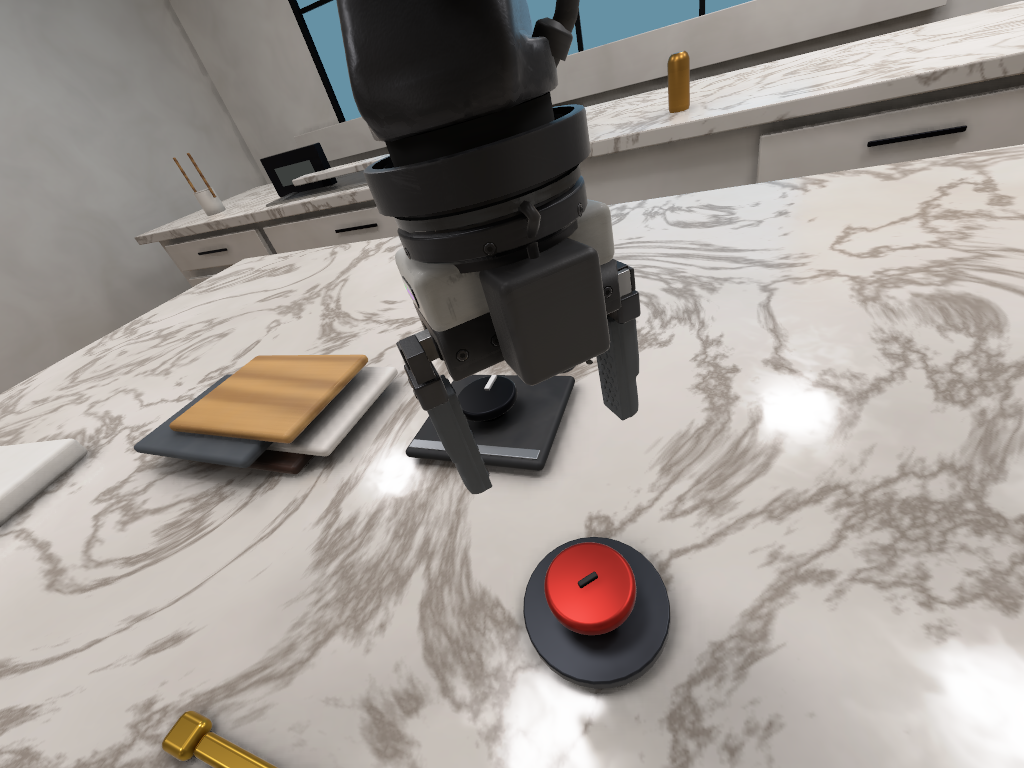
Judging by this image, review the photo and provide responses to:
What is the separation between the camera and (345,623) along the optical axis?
1.132ft

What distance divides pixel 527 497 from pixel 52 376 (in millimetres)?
1253

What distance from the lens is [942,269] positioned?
0.517 meters

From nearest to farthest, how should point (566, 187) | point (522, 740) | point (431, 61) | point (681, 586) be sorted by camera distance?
point (431, 61), point (566, 187), point (522, 740), point (681, 586)

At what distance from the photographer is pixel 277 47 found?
10.638ft

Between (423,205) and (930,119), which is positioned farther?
(930,119)

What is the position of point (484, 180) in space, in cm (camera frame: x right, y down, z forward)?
(-0.7, -5.1, 11.0)

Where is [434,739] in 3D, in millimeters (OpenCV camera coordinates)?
(-48, 220, 270)

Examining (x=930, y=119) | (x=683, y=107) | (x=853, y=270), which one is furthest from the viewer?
(x=683, y=107)

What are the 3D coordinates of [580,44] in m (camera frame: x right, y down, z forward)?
(0.410, -2.030, 2.607)

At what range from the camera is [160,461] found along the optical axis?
0.604 meters

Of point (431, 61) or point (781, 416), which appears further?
point (781, 416)

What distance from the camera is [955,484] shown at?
315mm

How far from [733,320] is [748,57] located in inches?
109.15

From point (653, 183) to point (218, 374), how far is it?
4.935 ft

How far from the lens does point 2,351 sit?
8.467 feet

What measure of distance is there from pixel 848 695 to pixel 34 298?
4051 millimetres

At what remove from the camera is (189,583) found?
1.368 ft

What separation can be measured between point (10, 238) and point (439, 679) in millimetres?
3889

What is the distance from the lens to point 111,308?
304.9 cm

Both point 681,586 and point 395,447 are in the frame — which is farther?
point 395,447

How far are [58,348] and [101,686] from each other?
11.784ft

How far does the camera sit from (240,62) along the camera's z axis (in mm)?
3408
